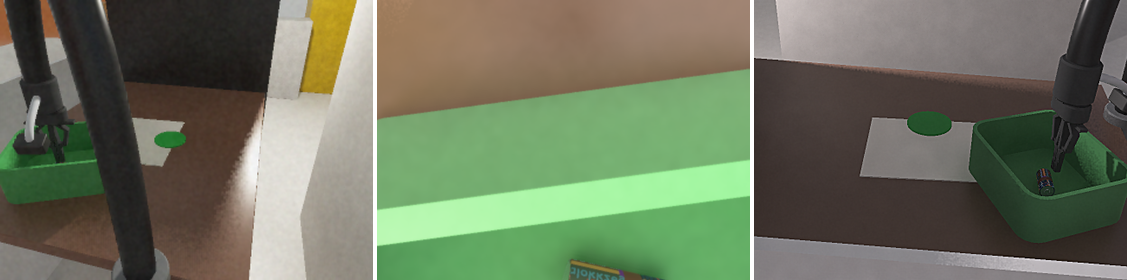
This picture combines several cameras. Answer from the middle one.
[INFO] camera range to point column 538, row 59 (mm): 146
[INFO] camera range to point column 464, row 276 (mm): 177
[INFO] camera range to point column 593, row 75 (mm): 147
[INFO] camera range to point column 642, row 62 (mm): 144
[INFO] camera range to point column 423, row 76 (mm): 151
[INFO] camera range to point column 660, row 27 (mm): 139
